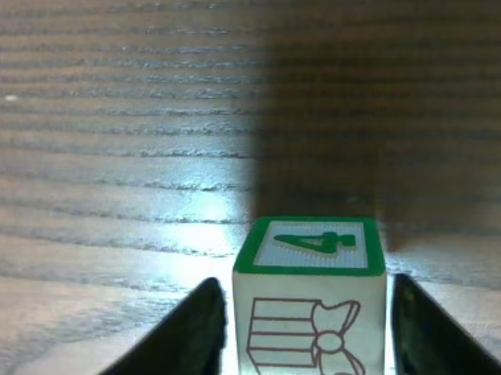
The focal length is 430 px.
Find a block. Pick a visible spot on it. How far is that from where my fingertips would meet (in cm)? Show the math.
Where the fingertips would meet: at (299, 313), depth ≈ 9.5 cm
Block: at (308, 268), depth ≈ 8.3 cm
Ahead = object depth − fingertip depth = 8.3 − 9.5 = -1.2 cm
Right of the fingertips ≈ 0.2 cm
Down from the fingertips ≈ -1.3 cm
Distance = √(ahead² + right² + down²) = √((-1.2)² + 0.2² + (-1.3)²) = 1.8 cm
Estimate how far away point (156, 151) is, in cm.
10.9
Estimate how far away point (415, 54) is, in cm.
9.7
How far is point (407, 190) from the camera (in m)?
0.105
